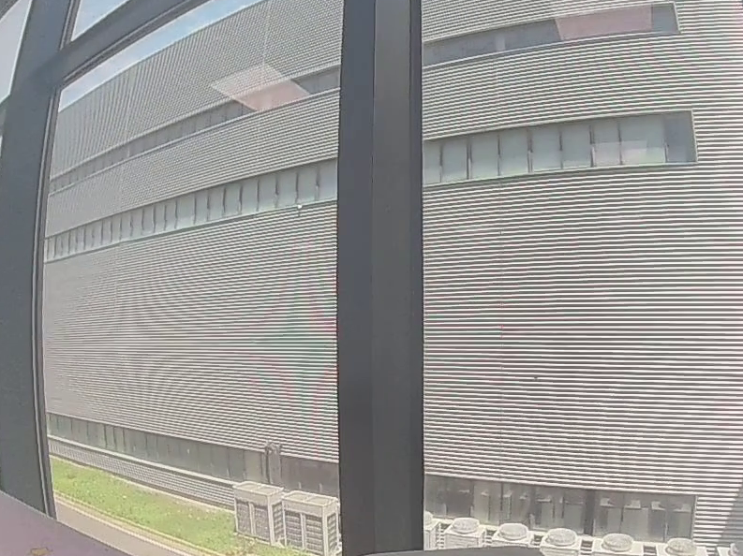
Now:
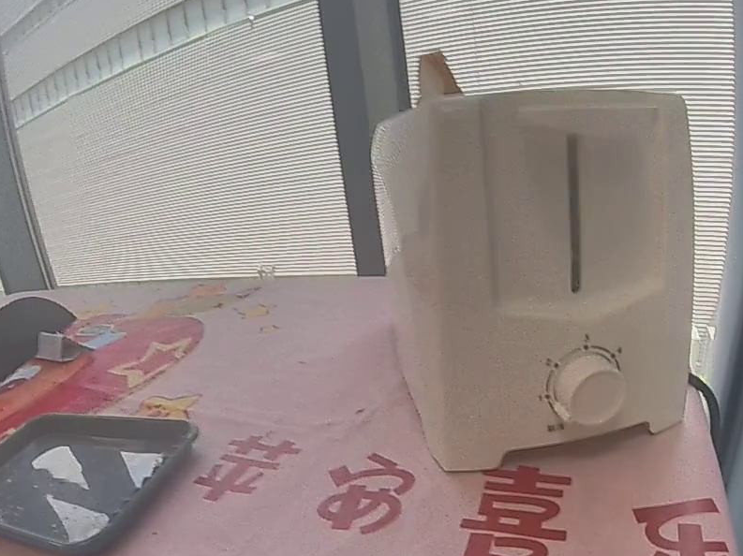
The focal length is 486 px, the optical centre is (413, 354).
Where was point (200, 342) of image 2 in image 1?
out of view
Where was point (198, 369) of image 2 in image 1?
out of view
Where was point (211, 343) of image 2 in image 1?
out of view
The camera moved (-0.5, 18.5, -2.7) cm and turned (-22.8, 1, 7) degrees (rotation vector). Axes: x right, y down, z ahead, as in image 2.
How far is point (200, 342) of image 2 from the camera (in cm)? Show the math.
In image 1: out of view, so can't triangulate
Depth ~ 43.3 cm
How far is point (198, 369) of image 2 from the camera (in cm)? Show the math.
In image 1: out of view, so can't triangulate
Depth ~ 37.4 cm
